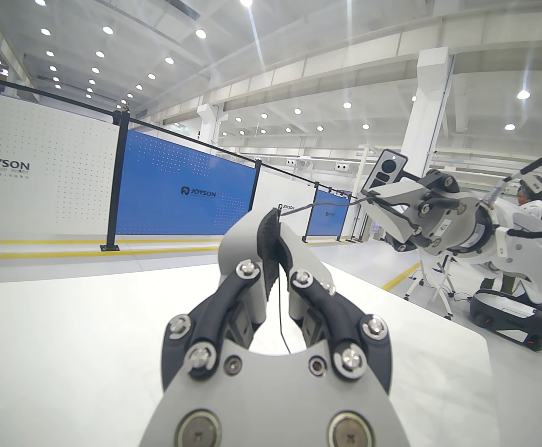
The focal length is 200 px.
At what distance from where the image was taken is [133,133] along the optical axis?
5.354 feet

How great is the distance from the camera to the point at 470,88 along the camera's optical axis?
3563mm

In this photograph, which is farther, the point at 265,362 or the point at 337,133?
the point at 337,133

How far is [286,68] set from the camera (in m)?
4.577

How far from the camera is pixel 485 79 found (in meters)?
3.120

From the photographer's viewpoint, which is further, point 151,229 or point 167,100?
point 167,100

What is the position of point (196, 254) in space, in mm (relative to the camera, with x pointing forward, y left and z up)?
(2254, 880, -345)

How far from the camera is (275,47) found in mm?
4448

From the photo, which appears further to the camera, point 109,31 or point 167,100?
point 167,100

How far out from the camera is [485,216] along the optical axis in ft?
0.814

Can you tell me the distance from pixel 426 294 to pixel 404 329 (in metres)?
2.751

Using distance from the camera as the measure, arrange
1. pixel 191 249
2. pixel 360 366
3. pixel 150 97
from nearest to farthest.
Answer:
pixel 360 366 → pixel 191 249 → pixel 150 97

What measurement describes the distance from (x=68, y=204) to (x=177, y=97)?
6521mm

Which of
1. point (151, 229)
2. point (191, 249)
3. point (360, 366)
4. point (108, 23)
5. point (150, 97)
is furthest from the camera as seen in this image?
point (150, 97)

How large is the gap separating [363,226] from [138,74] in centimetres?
781.9

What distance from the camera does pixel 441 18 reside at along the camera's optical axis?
272.1 centimetres

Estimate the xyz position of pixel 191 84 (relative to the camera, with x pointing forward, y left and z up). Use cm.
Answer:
(592.2, 254.6, 419.6)

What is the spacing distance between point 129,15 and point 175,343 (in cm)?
626.6

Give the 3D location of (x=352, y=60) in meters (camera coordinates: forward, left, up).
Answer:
(3.664, -1.438, 3.077)

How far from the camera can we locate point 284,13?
380.9 cm

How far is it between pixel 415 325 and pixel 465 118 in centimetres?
625.1

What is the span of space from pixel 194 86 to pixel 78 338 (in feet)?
24.598

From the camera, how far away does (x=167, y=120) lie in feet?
22.852
